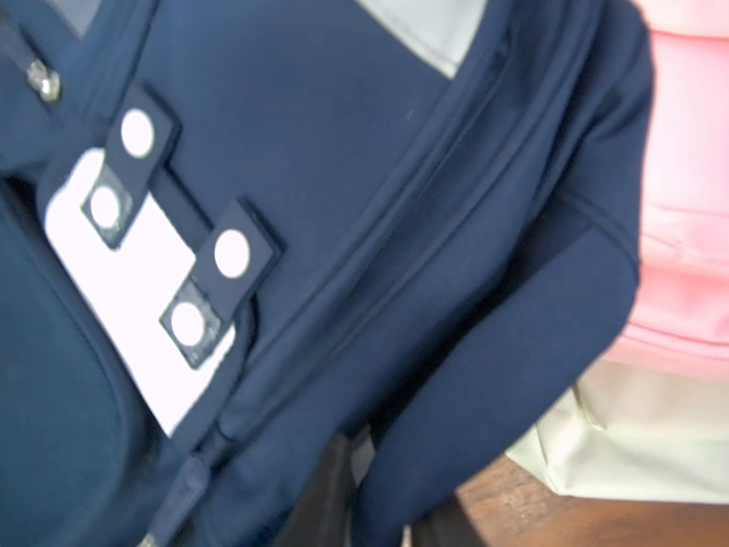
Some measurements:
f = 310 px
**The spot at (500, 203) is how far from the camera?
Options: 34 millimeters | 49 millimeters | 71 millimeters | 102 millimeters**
71 millimeters

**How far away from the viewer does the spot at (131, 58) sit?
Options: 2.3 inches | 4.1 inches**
4.1 inches

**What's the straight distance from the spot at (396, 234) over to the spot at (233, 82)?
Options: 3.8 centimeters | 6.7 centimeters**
6.7 centimeters

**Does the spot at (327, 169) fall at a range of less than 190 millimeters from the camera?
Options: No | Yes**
Yes

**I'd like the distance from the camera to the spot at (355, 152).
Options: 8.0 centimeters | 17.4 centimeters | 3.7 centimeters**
8.0 centimeters

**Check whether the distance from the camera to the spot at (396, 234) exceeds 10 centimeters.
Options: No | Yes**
No

